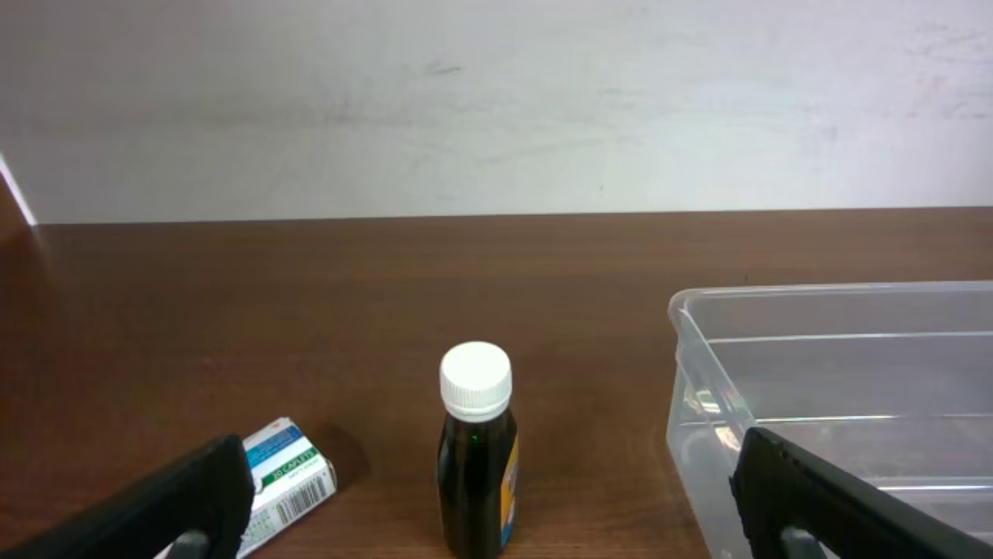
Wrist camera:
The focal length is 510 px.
Prompt: The container at pixel (849,365) right or left of gripper?
Response: Right.

Prompt: Given that the container at pixel (849,365) won't move, must the white cap at pixel (474,362) go left or right to reach it?
Response: Right.

Prompt: Moving forward 5 cm, would the gripper's fingertips go farther than the white cap at pixel (474,362)?
Response: No.

